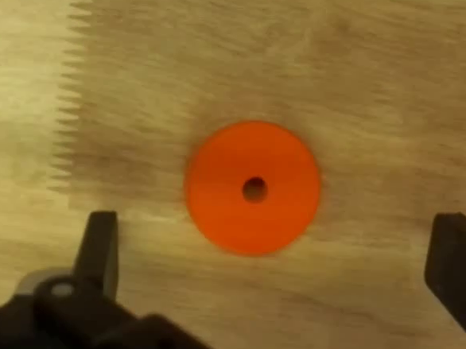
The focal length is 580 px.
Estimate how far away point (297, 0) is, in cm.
16.1
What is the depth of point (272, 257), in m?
0.17
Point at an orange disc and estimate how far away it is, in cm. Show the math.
Position in the image: (254, 172)
Opposite edges: (205, 236), (300, 141)
Size in pixels = √((300 − 205)² + (236 − 141)²) = 134 px
Physical size ≈ 3.6 cm
Depth = focal length × physical size ÷ size in pixels = 580 × 3.6 ÷ 134 = 15.6 cm
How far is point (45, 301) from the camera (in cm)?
11.0
